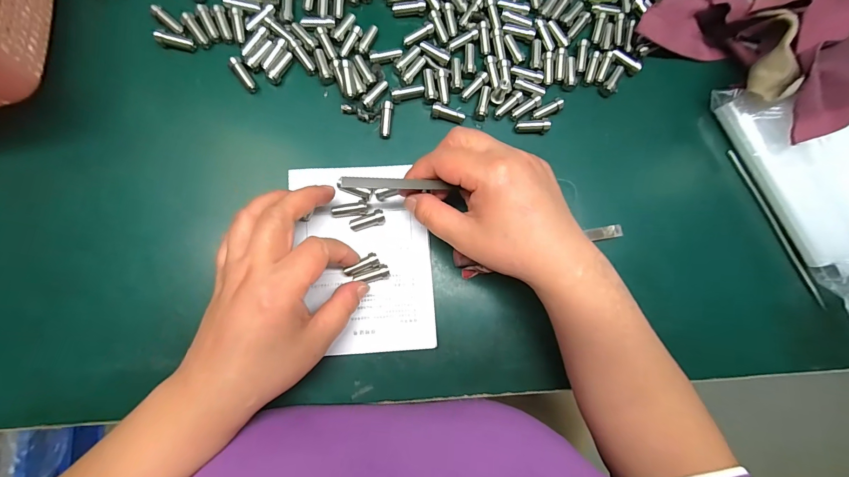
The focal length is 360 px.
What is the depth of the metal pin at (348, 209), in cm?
27.3
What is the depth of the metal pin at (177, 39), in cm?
27.9
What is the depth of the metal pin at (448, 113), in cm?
29.1
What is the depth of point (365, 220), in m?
0.270
